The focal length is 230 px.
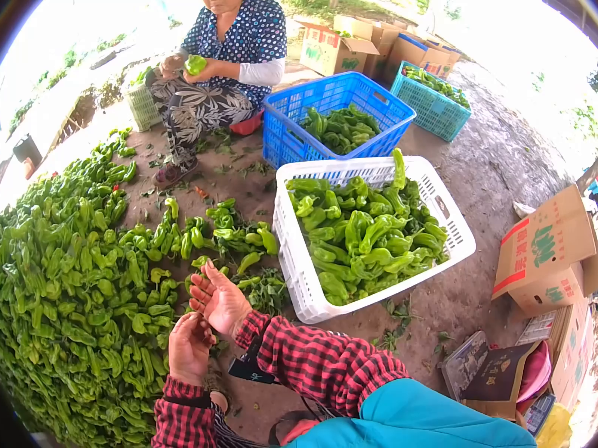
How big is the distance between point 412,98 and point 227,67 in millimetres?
1227

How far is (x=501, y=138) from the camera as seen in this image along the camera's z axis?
5.376 feet

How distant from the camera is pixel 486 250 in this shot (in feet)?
3.10

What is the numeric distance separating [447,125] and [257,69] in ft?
4.36

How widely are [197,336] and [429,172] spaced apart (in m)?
0.91

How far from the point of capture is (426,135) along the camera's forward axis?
136.7 cm

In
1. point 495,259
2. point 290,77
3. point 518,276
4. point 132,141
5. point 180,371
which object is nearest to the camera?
point 180,371

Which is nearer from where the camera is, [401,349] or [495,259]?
[401,349]

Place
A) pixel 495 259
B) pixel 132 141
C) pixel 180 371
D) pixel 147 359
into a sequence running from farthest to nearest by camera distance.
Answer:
pixel 132 141 → pixel 495 259 → pixel 147 359 → pixel 180 371

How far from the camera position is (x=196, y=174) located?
95.6 cm

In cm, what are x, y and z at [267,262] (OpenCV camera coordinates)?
(-11.6, 14.0, 82.0)

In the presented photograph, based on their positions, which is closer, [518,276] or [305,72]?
[518,276]

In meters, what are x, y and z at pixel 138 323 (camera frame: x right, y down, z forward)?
(-0.553, 0.333, 0.585)

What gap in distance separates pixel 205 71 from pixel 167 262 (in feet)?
2.30

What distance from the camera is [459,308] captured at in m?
0.82

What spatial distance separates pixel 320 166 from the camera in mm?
663

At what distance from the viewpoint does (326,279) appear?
57.8 centimetres

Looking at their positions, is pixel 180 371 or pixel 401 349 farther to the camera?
pixel 401 349

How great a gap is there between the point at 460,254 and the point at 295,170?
60.3 centimetres

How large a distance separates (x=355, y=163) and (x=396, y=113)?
1.861 ft

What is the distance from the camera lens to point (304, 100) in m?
0.93

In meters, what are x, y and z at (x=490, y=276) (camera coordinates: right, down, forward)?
(1.031, 0.284, 0.894)

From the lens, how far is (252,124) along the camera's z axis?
1.05 meters
